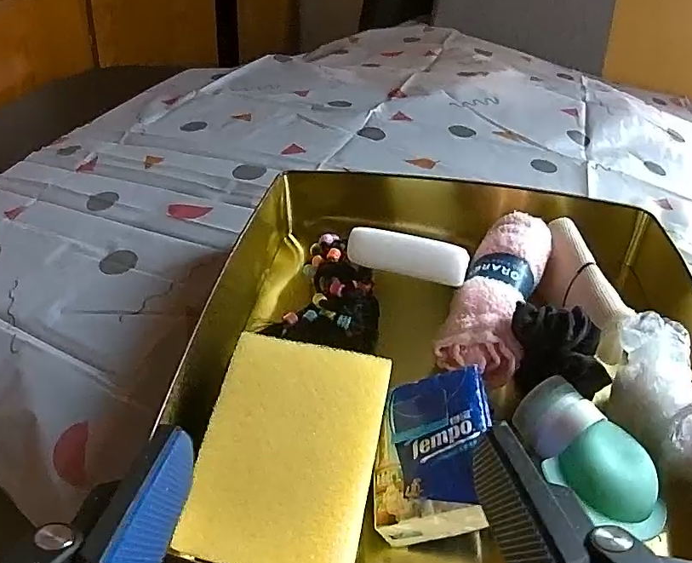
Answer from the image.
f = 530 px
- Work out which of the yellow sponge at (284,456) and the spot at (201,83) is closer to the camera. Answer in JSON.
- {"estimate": "yellow sponge at (284,456)"}
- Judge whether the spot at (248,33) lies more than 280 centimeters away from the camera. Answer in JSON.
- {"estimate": false}
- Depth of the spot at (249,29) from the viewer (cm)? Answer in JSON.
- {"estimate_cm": 122.0}
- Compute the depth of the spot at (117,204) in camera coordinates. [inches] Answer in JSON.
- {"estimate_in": 16.5}
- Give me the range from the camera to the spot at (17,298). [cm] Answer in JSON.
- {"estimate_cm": 32.3}
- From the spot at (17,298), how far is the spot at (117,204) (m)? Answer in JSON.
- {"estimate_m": 0.130}
